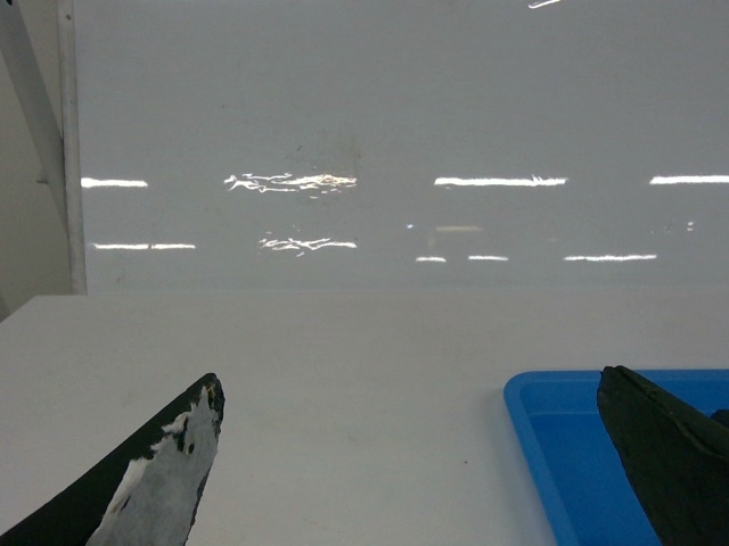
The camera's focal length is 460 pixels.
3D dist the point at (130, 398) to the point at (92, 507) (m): 0.42
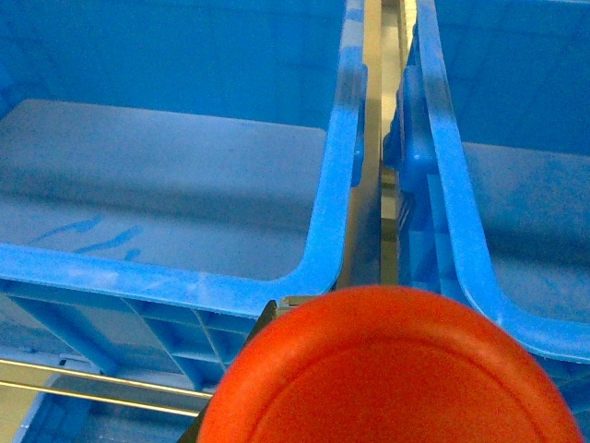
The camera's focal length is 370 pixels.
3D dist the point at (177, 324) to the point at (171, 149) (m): 0.29
